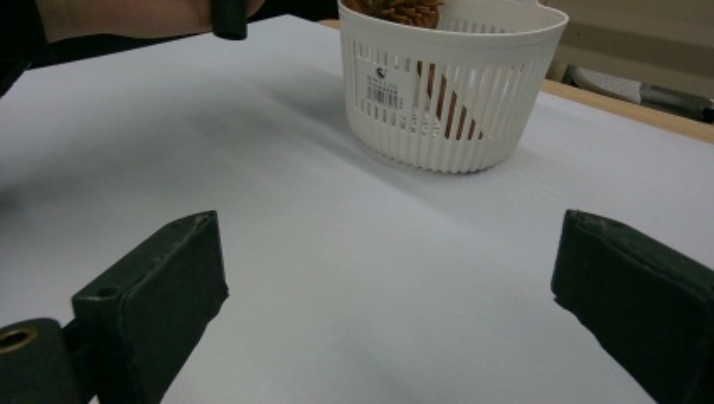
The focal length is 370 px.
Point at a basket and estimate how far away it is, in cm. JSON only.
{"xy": [450, 86], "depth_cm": 22.7}
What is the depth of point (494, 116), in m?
0.245
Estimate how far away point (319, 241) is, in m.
0.221
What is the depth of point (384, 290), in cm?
19.5
